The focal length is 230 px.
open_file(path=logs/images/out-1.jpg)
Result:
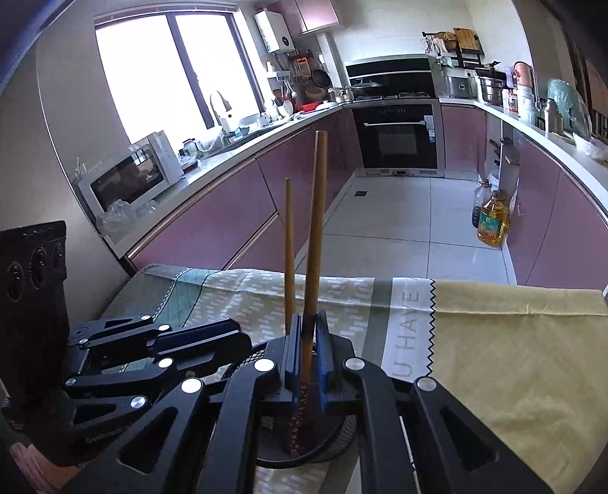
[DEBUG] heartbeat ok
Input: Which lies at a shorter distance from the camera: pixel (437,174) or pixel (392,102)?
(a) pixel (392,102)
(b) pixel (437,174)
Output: (a) pixel (392,102)
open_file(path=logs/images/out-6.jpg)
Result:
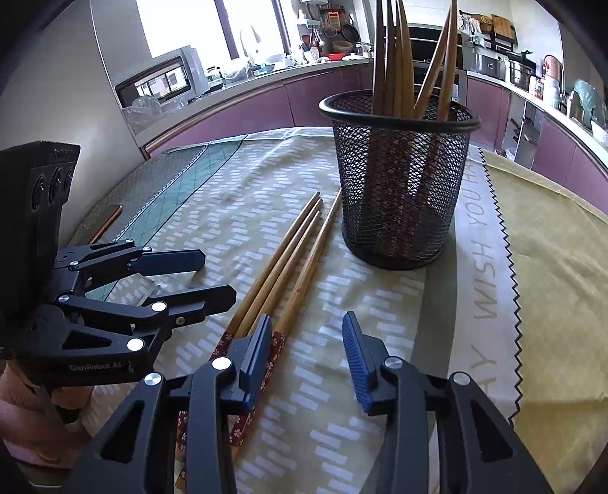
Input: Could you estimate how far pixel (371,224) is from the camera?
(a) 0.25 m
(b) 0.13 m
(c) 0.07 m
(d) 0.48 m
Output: (b) 0.13 m
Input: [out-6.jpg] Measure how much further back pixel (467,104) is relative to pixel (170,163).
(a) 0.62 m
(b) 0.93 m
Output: (b) 0.93 m
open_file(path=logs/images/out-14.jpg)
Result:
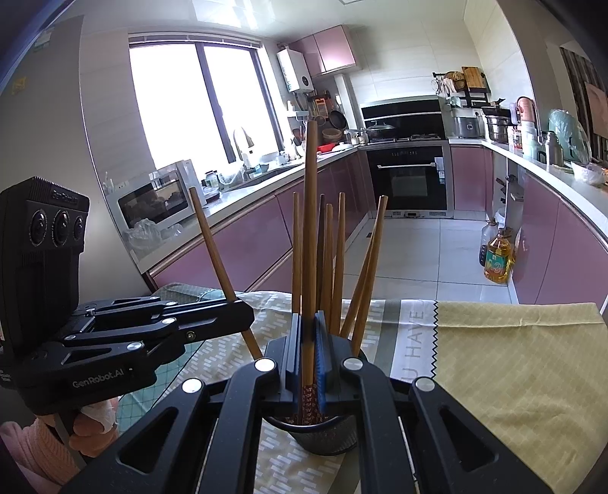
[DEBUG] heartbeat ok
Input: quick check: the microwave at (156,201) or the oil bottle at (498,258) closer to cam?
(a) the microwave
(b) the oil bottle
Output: (a) the microwave
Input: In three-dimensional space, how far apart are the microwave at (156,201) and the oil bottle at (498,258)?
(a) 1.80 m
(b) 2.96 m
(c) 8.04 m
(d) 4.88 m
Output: (a) 1.80 m
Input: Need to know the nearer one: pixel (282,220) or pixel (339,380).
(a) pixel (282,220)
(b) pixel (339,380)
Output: (b) pixel (339,380)
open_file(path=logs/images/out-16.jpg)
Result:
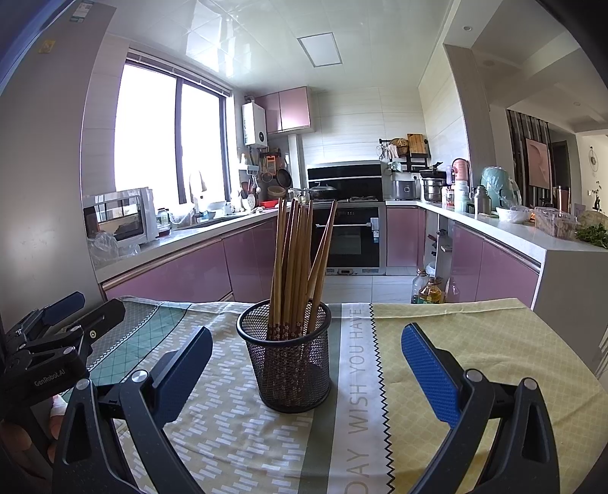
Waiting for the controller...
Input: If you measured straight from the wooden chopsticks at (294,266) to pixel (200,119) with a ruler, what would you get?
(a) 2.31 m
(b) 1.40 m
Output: (a) 2.31 m
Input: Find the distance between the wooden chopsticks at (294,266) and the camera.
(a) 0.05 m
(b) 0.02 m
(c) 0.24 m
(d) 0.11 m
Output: (c) 0.24 m
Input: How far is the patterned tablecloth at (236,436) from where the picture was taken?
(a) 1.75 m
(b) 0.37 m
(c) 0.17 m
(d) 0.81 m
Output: (c) 0.17 m
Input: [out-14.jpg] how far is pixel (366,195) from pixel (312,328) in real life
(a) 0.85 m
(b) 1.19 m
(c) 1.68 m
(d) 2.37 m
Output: (d) 2.37 m
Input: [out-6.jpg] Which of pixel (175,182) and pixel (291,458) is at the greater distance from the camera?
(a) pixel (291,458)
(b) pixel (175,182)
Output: (b) pixel (175,182)
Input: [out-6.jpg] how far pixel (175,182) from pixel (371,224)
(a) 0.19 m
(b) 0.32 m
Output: (b) 0.32 m
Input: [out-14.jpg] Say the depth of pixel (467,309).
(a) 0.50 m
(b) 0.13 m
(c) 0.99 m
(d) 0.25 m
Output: (d) 0.25 m
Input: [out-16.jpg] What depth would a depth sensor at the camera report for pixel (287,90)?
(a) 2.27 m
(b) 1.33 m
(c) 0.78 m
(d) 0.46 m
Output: (a) 2.27 m
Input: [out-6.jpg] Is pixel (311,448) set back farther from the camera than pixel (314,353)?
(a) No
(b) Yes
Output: (a) No
